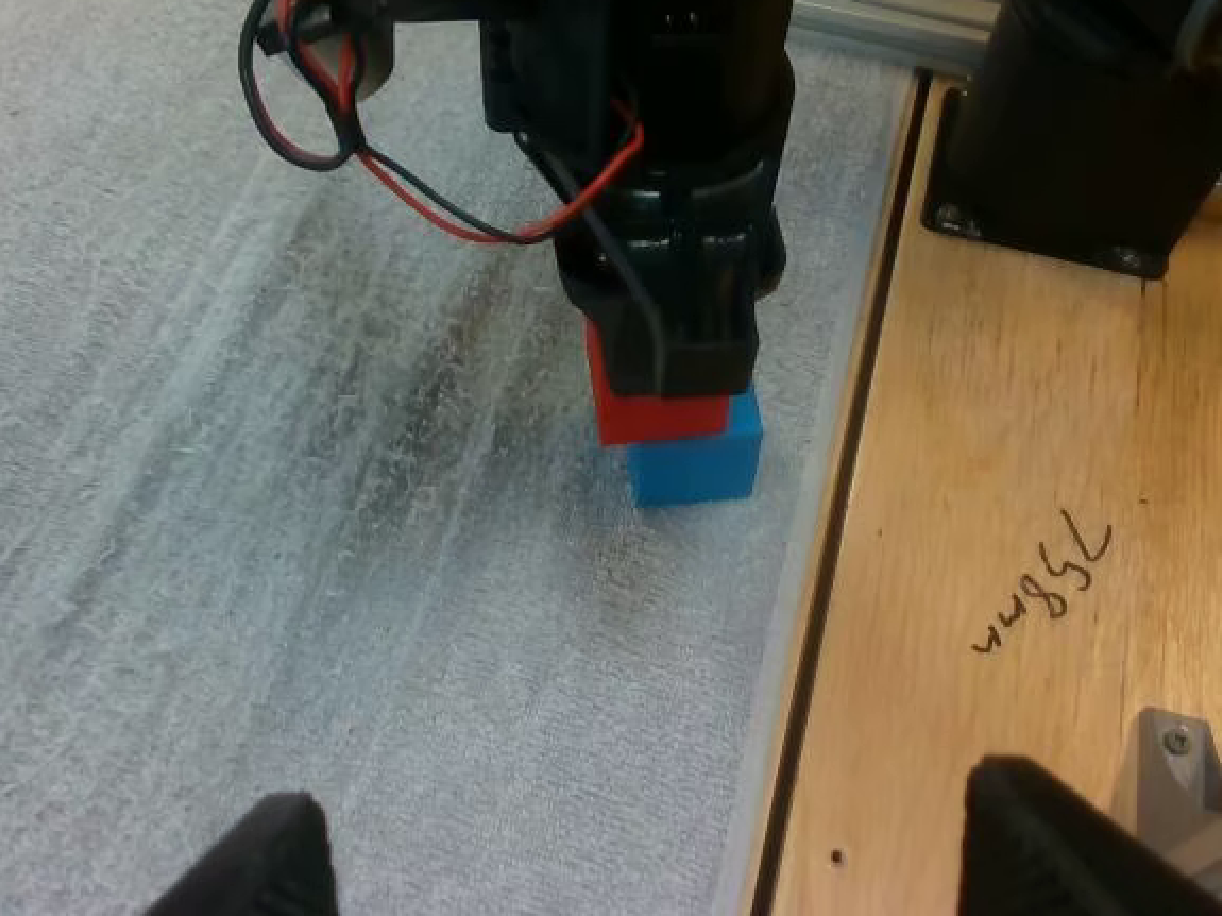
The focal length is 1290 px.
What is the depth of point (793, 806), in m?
0.400
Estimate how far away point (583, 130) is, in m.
0.288
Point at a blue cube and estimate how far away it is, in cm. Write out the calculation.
Pixel: (715, 468)
Edges: (627, 459), (760, 442)
Size in pixels = √((760 − 627)² + (459 − 442)²) = 134 px
Physical size ≈ 4.4 cm
Depth = focal length × physical size / size in pixels = 1290 × 4.4 / 134 = 42.4 cm
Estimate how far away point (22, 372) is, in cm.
46.4
